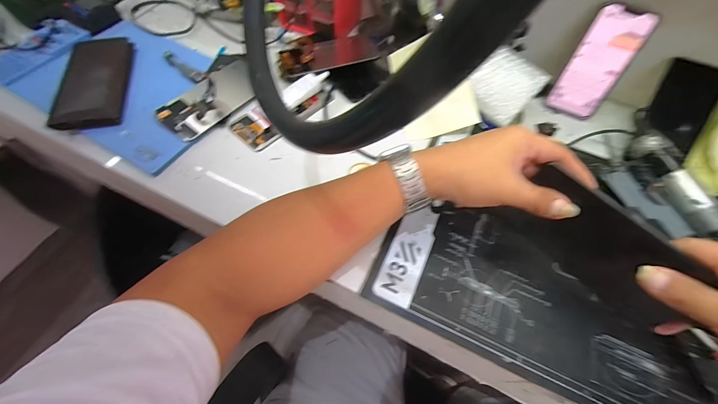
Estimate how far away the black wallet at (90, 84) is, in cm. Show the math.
Opposite edges: (90, 40), (90, 128)
Real span ≈ 13.5 cm
Apparent span = 128 − 40 = 88 px
Focal length ≈ 300 px
Depth = focal length × real span ÷ apparent span = 300 × 13.5 ÷ 88 = 46.0 cm
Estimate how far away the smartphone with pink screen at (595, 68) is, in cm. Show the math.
Opposite edges: (633, 9), (564, 113)
Real span ≈ 18.6 cm
Apparent span = √((633 − 564)² + (113 − 9)²) = 125 px
Depth = focal length × real span ÷ apparent span = 300 × 18.6 ÷ 125 = 44.6 cm
